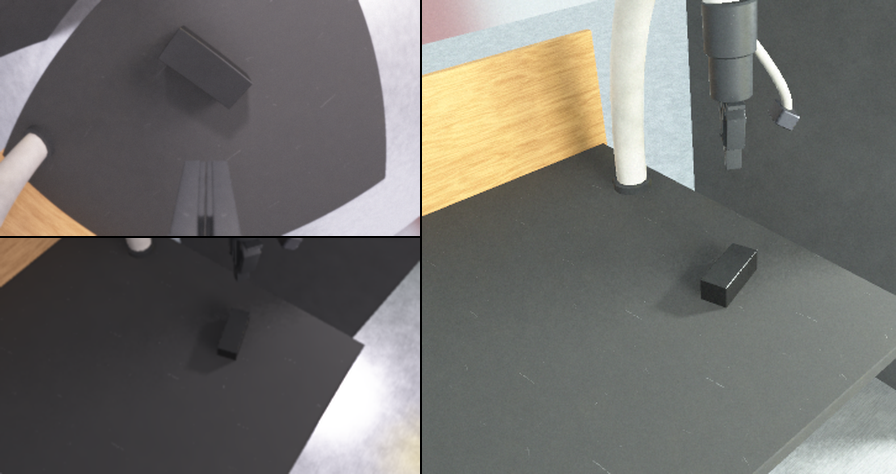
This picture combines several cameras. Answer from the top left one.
How far am I from the box at (x=205, y=67), measured at the fingertips (mm)? A rough figure will do. Digits only.
Answer:
191
